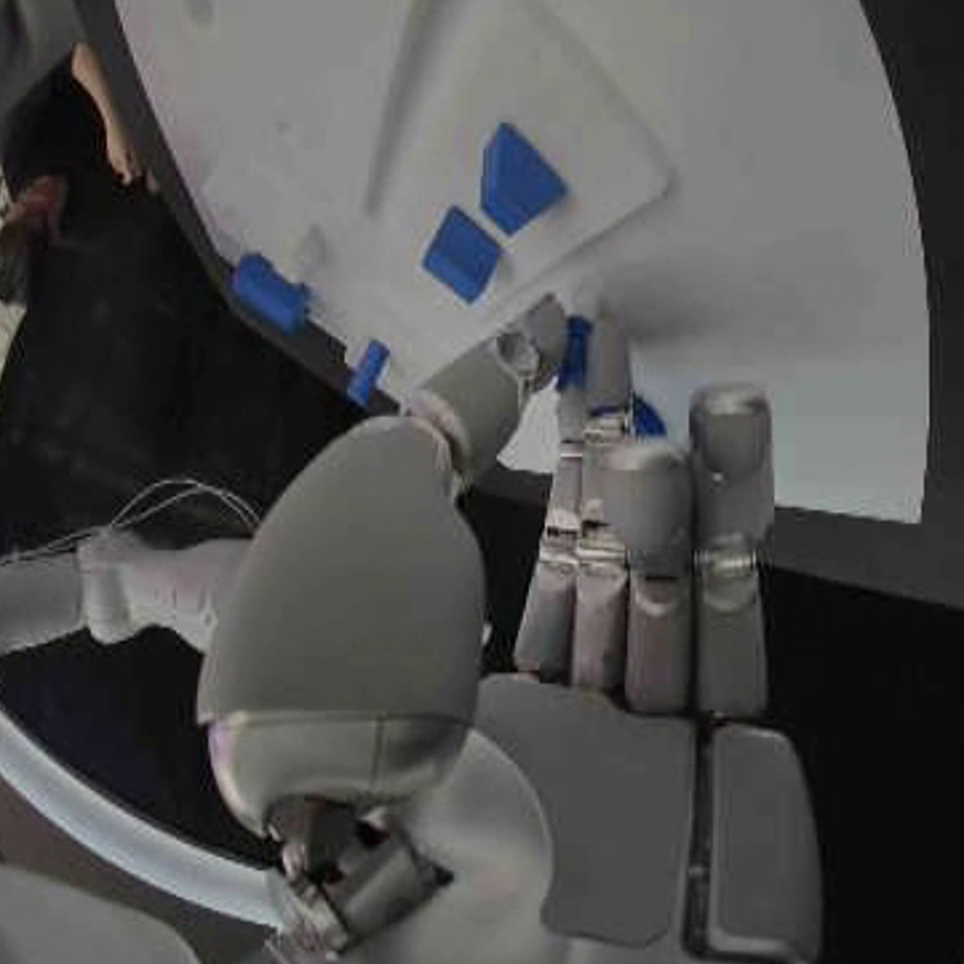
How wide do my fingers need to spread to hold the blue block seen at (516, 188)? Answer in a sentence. A grasp on the blue block seen at (516, 188) requires a jaw opening of about 1.8 centimeters.
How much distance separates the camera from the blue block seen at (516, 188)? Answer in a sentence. The blue block seen at (516, 188) lies at roughly 7.5 centimeters from the camera.
